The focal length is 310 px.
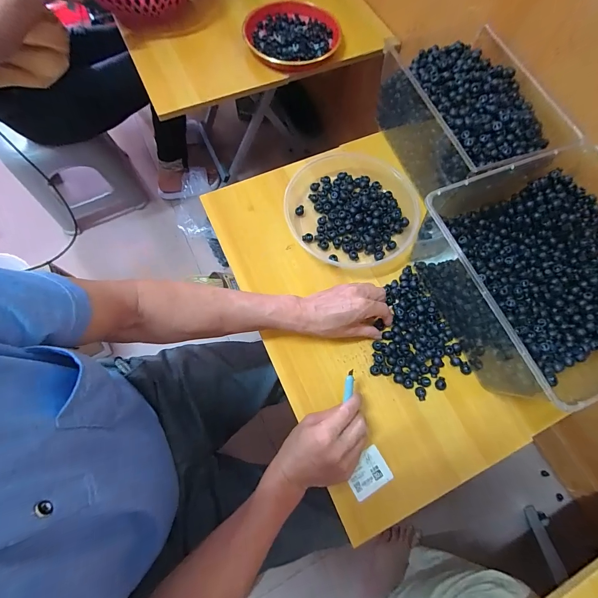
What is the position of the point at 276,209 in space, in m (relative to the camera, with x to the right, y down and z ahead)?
(-0.040, -0.159, 0.552)

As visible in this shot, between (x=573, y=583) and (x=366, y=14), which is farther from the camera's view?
(x=366, y=14)

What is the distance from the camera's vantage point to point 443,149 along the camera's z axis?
0.496 metres

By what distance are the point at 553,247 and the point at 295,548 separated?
64.5 centimetres

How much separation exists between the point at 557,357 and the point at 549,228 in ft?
0.703

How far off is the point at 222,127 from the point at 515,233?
1.280 m

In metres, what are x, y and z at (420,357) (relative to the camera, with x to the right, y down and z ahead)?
(0.184, 0.089, 0.467)

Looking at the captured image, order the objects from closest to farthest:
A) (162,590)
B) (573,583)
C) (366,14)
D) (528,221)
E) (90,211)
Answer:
(162,590) < (573,583) < (528,221) < (366,14) < (90,211)

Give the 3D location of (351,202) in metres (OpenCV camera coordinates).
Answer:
(0.095, -0.175, 0.559)

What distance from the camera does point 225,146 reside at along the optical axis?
1.425 metres

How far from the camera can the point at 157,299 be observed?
1.229ft

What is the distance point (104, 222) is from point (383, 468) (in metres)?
1.197

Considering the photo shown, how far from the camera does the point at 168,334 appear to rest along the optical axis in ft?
1.321

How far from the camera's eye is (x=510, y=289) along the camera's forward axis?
0.502 meters

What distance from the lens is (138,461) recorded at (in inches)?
13.64

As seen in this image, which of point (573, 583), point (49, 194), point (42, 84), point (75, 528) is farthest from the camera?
point (49, 194)

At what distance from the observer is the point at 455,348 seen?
48.0cm

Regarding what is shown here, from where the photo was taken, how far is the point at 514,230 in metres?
0.528

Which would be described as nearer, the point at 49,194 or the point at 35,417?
the point at 35,417

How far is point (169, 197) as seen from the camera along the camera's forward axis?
1.173 metres

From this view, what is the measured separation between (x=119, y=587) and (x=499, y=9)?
5.840 ft

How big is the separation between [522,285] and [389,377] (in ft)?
0.890

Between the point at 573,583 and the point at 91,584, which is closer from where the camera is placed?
the point at 91,584
